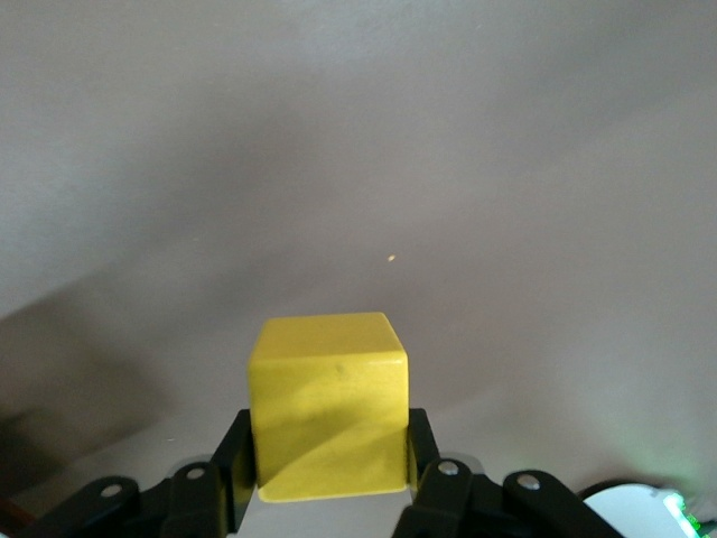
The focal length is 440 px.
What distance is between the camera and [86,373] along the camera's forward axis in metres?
0.42

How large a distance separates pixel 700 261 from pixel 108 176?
0.55m

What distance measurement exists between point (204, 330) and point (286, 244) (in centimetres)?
12.0

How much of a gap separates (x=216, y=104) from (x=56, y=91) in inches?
4.46

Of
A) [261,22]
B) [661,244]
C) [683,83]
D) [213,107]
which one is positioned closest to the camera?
[261,22]

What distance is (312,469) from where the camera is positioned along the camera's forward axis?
13.3 cm

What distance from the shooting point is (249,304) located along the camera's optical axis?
40.7 cm

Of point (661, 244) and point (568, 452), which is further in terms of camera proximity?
point (568, 452)

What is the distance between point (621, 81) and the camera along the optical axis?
0.35m

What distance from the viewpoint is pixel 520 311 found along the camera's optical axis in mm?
440

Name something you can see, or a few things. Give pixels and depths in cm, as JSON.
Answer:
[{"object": "yellow block", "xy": [327, 402], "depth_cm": 13.0}]

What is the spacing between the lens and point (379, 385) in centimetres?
13.1

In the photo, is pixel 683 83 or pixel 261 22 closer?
pixel 261 22

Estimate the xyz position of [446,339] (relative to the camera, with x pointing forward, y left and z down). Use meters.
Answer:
(0.447, -0.088, 0.070)

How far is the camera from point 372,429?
0.13 meters

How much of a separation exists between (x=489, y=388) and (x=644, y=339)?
0.18m

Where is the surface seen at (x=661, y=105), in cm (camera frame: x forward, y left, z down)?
(35.8, -25.1, -13.8)

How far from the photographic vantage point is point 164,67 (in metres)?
0.31
